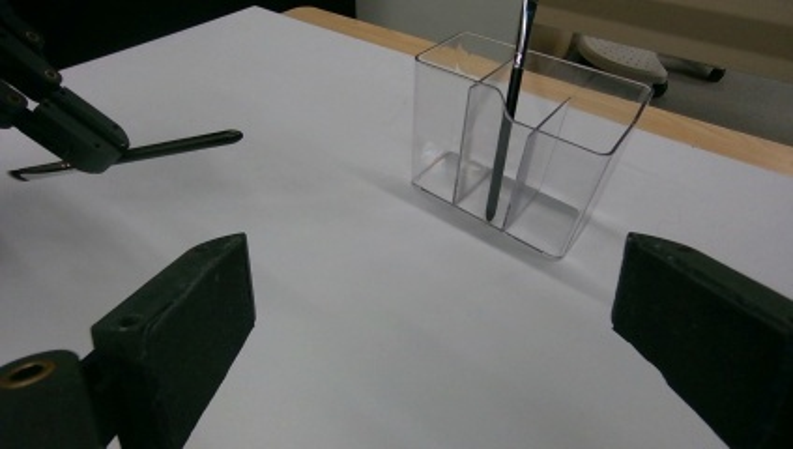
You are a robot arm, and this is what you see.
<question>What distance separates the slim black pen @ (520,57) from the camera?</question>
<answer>25.8 centimetres</answer>
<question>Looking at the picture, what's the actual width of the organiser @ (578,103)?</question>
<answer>12.7 centimetres</answer>
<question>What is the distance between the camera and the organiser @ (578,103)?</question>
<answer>25.8 centimetres</answer>
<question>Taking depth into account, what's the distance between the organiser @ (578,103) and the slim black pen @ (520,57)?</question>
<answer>4.7 centimetres</answer>
